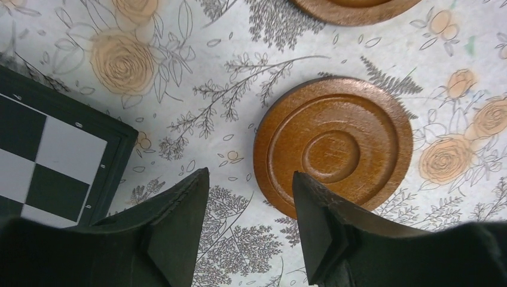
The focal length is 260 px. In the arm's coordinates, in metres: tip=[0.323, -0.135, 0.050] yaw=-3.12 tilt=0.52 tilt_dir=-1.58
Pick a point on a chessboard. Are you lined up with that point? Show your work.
Chessboard: pixel (48, 161)
Spot straight below the gripper: (250, 158)
Offset right in the image: about -0.130 m
Offset up in the image: about 0.004 m
Image right, in the arm's axes = (cos(yaw), sin(yaw)) = (cos(-3.12), sin(-3.12)) = (-1.000, -0.022)
Image up, in the arm's axes = (-sin(yaw), cos(yaw)) = (0.022, -1.000)
Move = offset right * image right + offset up * image up = -0.130 * (-1.000, -0.022) + 0.004 * (0.022, -1.000) = (0.130, -0.001) m
Goal = tip + move = (0.323, -0.135) + (0.130, -0.001) = (0.453, -0.136) m
Length of the move = sqrt(0.130^2 + (-0.001)^2) = 0.130 m
Lined up (within 0.02 m)? 0.130 >= 0.02, so no
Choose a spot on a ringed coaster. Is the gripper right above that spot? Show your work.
Ringed coaster: pixel (335, 147)
Spot straight below the gripper: (250, 158)
Offset right in the image: about 0.059 m
Offset up in the image: about 0.007 m
Image right, in the arm's axes = (cos(yaw), sin(yaw)) = (cos(-3.12), sin(-3.12)) = (-1.000, -0.022)
Image up, in the arm's axes = (-sin(yaw), cos(yaw)) = (0.022, -1.000)
Move = offset right * image right + offset up * image up = 0.059 * (-1.000, -0.022) + 0.007 * (0.022, -1.000) = (-0.059, -0.008) m
Goal = tip + move = (0.323, -0.135) + (-0.059, -0.008) = (0.264, -0.143) m
Length of the move = sqrt((-0.059)^2 + (-0.008)^2) = 0.060 m
Lined up (within 0.02 m)? 0.060 >= 0.02, so no
